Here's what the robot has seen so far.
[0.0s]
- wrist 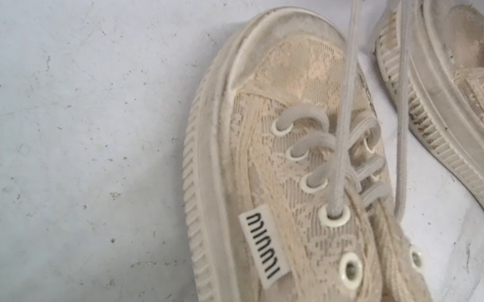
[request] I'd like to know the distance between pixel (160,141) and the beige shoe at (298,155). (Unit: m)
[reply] 0.090 m
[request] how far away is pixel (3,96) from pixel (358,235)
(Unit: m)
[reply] 0.164 m
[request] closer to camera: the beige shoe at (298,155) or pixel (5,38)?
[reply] the beige shoe at (298,155)
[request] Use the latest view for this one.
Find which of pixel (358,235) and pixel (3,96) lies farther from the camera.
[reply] pixel (3,96)
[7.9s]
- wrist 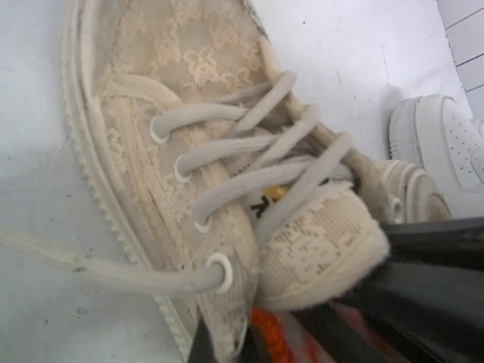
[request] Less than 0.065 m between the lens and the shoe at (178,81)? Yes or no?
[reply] no
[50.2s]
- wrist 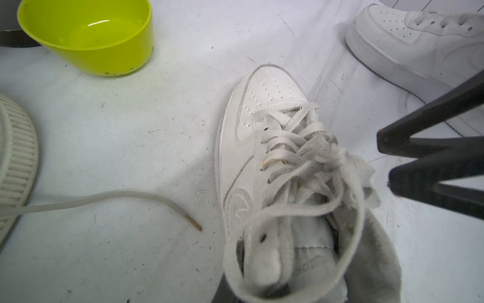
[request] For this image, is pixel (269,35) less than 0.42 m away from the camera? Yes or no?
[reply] yes
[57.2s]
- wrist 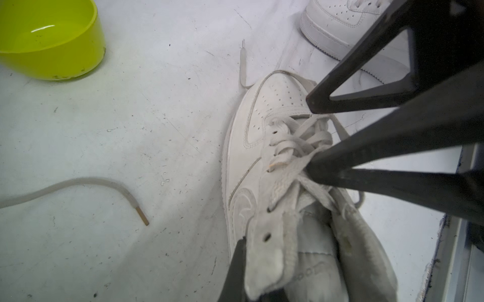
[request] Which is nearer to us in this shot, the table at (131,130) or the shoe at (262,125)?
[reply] the shoe
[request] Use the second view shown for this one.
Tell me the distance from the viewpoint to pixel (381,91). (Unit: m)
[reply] 0.333 m
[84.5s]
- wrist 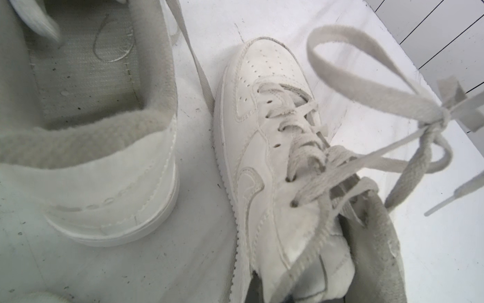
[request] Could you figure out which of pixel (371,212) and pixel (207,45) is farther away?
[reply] pixel (207,45)
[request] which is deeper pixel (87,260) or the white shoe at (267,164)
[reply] pixel (87,260)
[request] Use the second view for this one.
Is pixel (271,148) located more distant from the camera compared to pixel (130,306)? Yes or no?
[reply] no
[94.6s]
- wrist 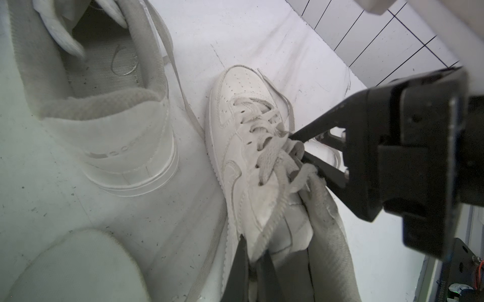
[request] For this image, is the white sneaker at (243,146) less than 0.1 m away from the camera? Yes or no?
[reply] no
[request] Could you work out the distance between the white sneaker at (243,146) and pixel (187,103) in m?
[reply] 0.125 m
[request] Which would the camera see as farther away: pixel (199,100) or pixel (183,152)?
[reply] pixel (199,100)
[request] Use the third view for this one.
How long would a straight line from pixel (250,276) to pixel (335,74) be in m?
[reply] 0.287 m
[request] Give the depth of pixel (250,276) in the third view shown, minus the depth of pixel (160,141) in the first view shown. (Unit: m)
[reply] -0.115 m
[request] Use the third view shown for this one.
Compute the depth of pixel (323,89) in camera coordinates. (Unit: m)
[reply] 0.247 m
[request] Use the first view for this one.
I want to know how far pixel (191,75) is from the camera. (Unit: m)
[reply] 0.196 m
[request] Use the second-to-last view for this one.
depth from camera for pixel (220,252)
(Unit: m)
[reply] 0.173 m
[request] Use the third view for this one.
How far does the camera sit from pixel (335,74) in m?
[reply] 0.264 m
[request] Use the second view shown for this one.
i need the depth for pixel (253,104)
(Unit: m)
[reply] 0.106 m
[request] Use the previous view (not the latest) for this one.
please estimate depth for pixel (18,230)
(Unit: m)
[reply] 0.149 m
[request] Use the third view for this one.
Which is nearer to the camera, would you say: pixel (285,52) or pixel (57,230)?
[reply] pixel (57,230)
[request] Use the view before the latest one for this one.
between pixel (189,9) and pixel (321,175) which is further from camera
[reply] pixel (189,9)
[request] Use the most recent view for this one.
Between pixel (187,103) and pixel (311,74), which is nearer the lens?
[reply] pixel (187,103)
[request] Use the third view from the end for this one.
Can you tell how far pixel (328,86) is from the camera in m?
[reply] 0.111 m
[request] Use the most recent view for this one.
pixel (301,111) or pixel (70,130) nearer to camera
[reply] pixel (70,130)
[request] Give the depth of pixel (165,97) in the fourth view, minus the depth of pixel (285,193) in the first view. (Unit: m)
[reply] 0.106 m
